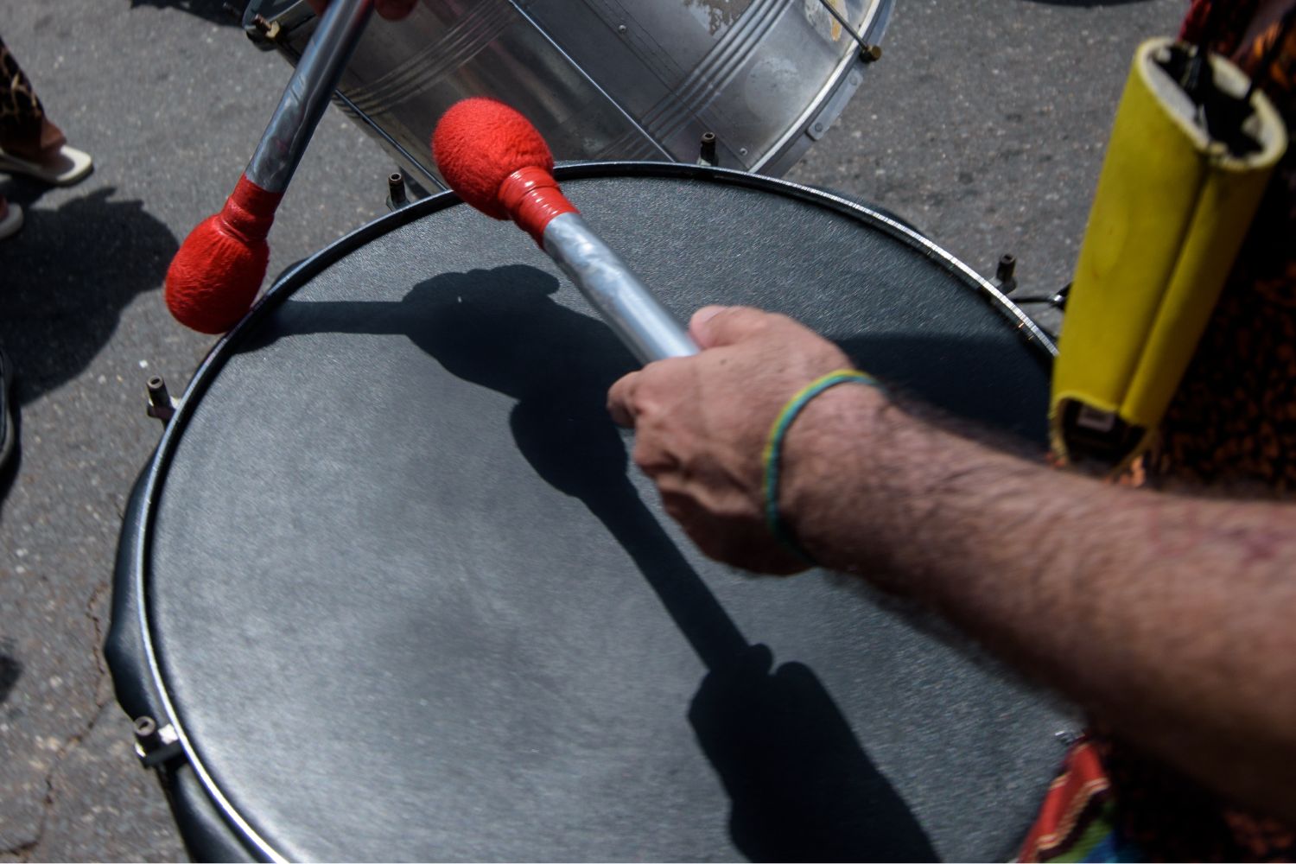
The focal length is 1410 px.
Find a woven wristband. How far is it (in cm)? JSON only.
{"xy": [777, 449], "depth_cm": 48.2}
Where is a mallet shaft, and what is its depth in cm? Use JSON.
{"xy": [616, 292], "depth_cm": 58.9}
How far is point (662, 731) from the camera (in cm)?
60.8
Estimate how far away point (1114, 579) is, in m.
0.41
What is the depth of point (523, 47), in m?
0.86
